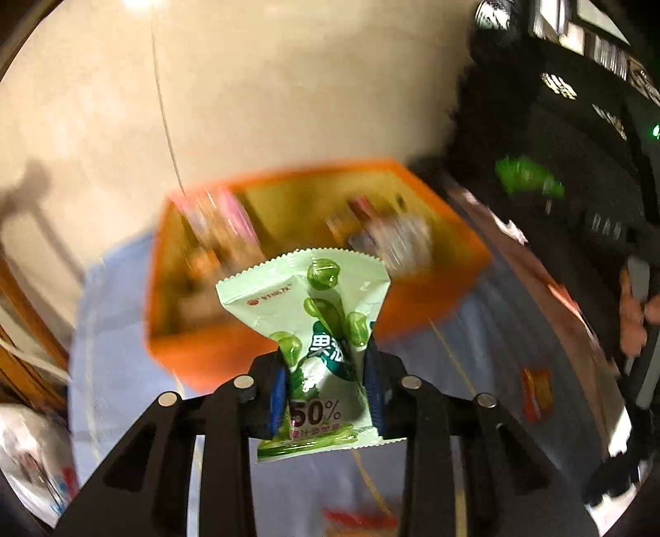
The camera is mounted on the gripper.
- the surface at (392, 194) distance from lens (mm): 353
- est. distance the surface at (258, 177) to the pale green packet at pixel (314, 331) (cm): 26.0
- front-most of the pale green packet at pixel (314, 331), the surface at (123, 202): pale green packet at pixel (314, 331)
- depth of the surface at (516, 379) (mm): 237
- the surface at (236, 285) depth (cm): 9.2
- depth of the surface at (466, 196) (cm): 45.1
